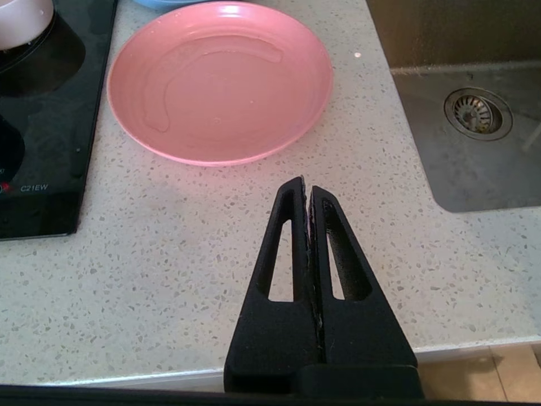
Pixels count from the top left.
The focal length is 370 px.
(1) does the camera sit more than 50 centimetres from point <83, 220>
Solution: No
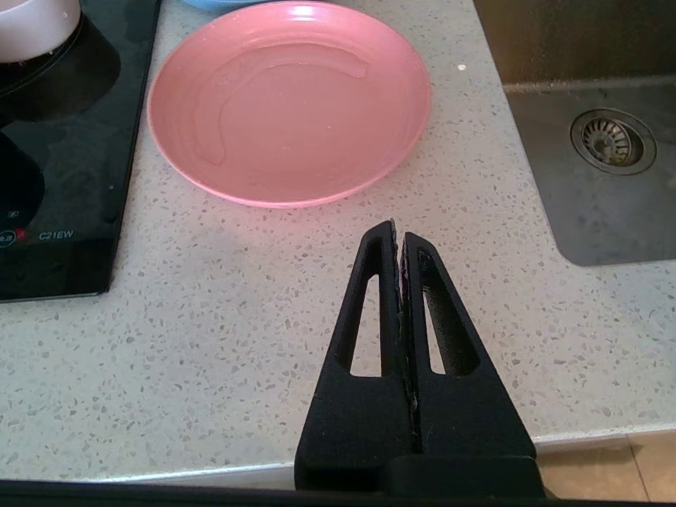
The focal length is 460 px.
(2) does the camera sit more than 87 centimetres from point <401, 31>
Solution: No
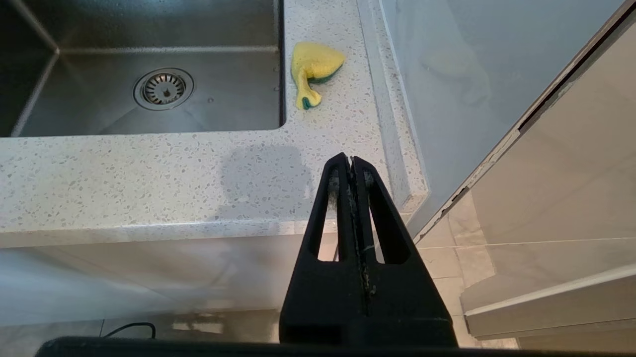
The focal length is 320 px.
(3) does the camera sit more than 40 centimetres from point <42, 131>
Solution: Yes
